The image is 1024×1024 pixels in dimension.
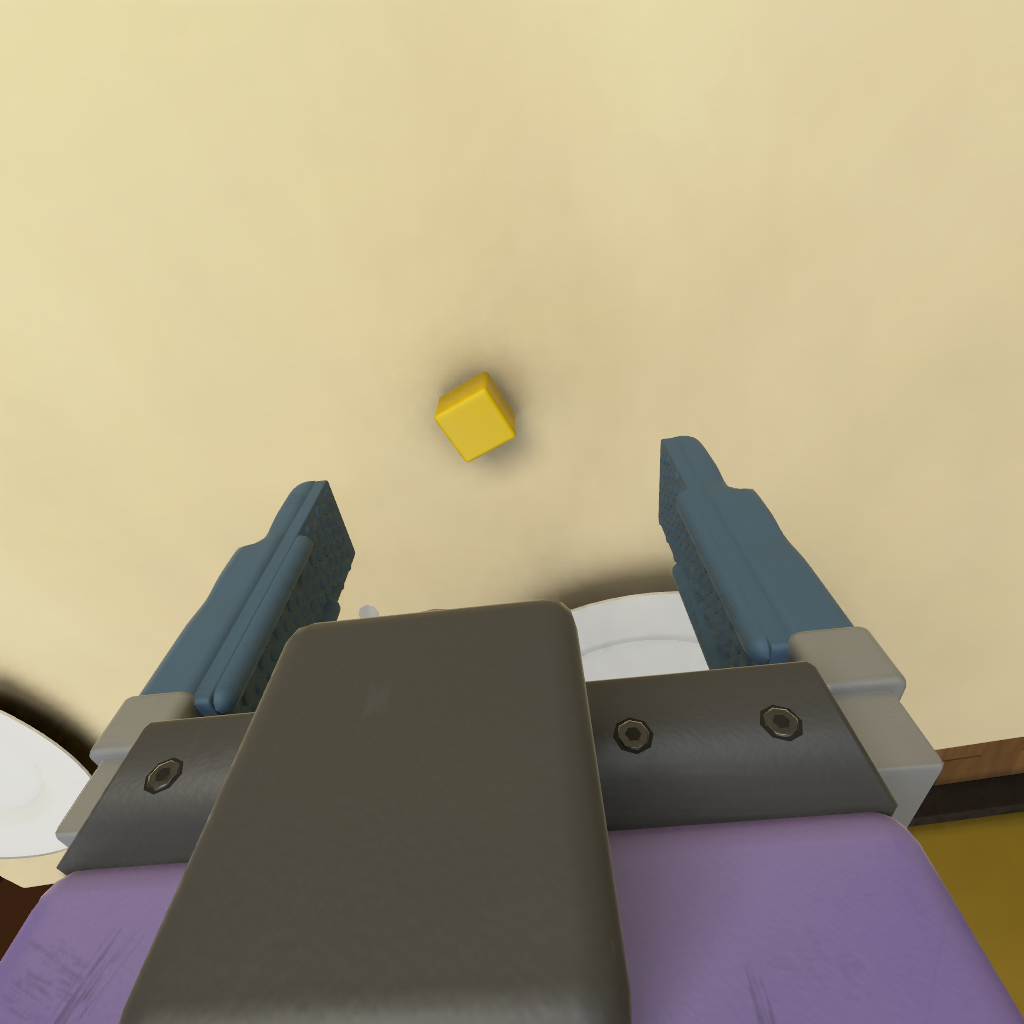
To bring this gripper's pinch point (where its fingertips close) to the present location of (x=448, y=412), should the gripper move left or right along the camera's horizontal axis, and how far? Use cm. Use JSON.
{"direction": "left", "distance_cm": 2.2}

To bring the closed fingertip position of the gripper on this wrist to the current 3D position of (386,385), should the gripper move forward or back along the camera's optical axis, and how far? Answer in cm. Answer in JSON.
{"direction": "forward", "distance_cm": 7.5}

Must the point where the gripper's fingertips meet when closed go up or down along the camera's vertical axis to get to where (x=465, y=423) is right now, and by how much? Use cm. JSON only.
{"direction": "up", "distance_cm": 3.3}

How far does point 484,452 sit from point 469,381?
3.1 centimetres

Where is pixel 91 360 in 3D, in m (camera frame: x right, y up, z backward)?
(-0.179, 0.064, -0.225)

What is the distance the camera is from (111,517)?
0.271m

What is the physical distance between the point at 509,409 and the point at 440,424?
3.3 centimetres

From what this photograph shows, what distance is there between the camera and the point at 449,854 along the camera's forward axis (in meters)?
0.037

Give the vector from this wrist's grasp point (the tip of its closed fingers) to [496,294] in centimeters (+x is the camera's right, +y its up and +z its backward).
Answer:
(-0.2, 8.3, -5.4)

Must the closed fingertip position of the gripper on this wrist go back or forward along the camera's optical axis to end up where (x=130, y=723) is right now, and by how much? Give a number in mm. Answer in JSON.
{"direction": "back", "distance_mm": 71}

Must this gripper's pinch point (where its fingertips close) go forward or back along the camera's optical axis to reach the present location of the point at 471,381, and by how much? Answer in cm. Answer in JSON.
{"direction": "forward", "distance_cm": 6.8}

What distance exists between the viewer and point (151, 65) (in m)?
0.171

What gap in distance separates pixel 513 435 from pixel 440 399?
37mm

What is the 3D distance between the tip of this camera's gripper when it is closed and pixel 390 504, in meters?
0.125

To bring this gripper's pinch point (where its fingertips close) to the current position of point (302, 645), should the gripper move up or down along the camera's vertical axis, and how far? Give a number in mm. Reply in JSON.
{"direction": "down", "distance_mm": 18}

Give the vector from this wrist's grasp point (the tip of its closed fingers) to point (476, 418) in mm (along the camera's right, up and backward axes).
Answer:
(-10, 35, -60)

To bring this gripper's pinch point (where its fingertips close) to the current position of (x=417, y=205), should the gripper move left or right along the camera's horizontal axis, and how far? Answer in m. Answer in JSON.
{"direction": "left", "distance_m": 0.030}

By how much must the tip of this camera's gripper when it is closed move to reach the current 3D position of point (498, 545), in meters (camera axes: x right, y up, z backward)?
(-0.003, -0.022, -0.127)

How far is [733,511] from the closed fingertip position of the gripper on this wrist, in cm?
6.8

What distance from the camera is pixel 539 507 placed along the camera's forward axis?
0.889ft
